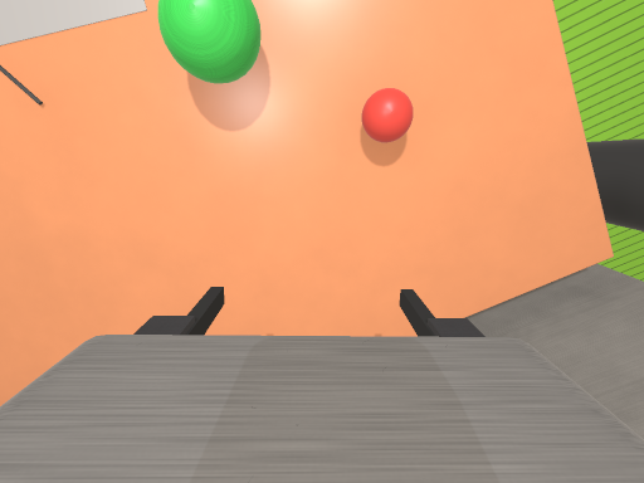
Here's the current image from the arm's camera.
Q: How far do the arm's fingertips sit from the ball at (x=388, y=115)?
A: 14.3 cm
Q: If I want the fingers aimed exactly at the ball at (x=211, y=37), how do I shift them without going forward?
A: 6.1 cm to the left and 14.5 cm up
Q: Tell me the sideways distance I'd have to cover to line up with the point at (x=298, y=121).
A: 1.2 cm to the left
Q: how much left or right till im lined up with the point at (x=43, y=19)
A: 21.1 cm to the left
Q: The point at (x=307, y=209) closer than 20 cm to the fingertips?
A: yes
